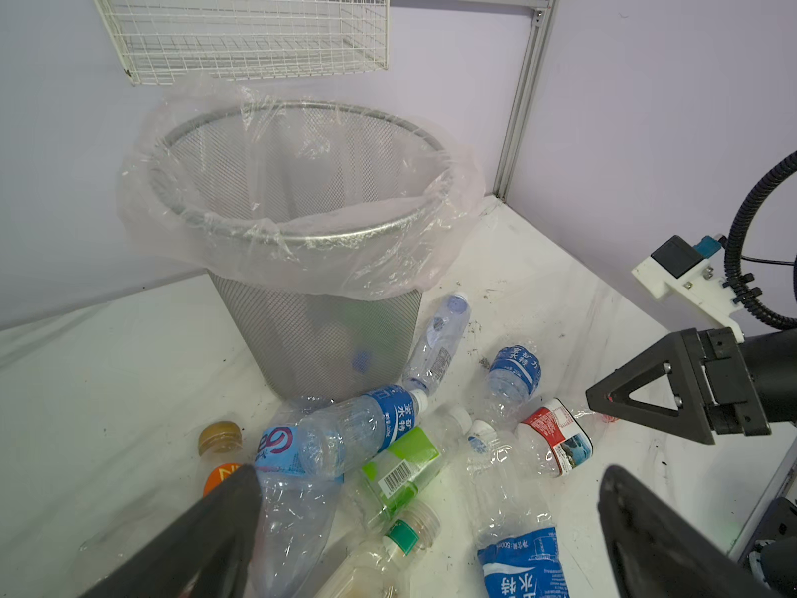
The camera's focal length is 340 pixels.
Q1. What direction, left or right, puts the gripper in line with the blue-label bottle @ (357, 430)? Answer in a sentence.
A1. Horizontally, the blue-label bottle @ (357, 430) is offset from the gripper to the left.

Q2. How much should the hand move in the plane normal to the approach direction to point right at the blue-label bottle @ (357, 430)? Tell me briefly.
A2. Shift 2.9 in to the left and 7.3 in down.

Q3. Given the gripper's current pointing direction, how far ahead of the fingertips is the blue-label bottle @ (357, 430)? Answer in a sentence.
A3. The approach depth from the fingertips to the blue-label bottle @ (357, 430) is about 7.5 in.

